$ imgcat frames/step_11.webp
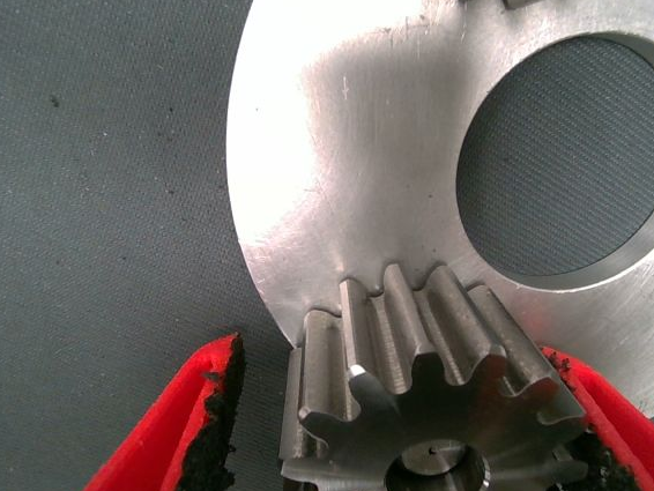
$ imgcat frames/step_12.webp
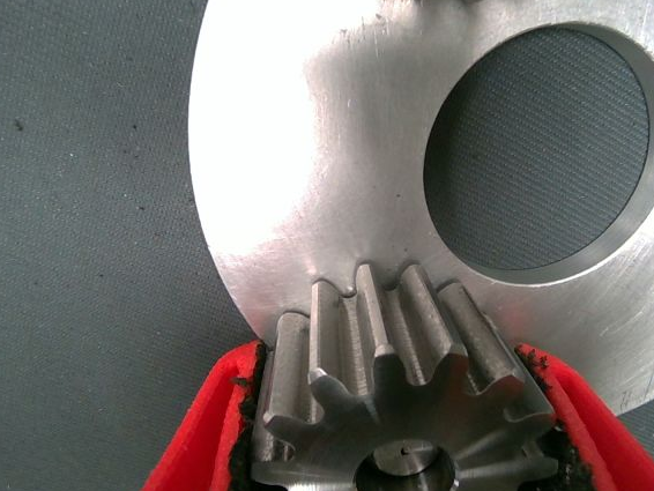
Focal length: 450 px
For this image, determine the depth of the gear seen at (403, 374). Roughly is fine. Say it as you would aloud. sixty-five millimetres
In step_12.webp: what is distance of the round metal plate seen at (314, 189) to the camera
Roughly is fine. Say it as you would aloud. eighty-seven millimetres
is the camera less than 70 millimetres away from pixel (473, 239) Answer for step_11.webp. no
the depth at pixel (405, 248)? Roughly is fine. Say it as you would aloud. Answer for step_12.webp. ninety-two millimetres
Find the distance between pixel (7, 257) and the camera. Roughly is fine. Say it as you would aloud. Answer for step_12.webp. ninety-eight millimetres
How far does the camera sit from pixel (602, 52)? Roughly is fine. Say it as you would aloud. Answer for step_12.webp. eighty-six millimetres
